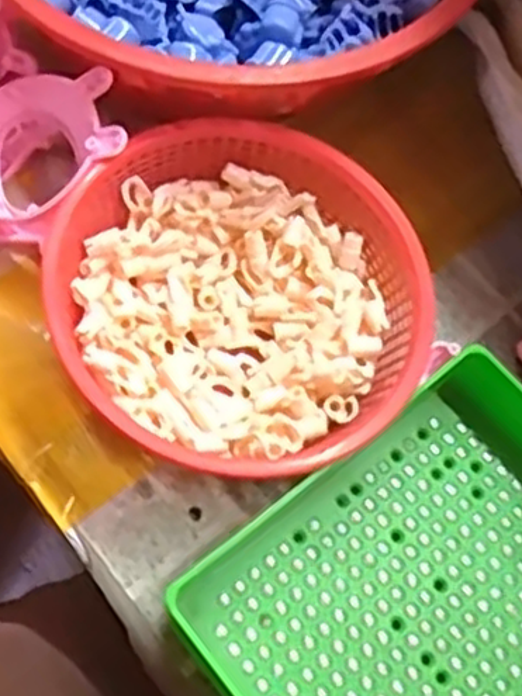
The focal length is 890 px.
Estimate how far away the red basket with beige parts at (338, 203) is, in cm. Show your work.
Opposite edges: (41, 298), (434, 298)
Physical size: about 14.8 cm
Size in pixels = 434 - 41 = 393 px
Depth = focal length * physical size / size in pixels = 890 * 14.8 / 393 = 33.5 cm
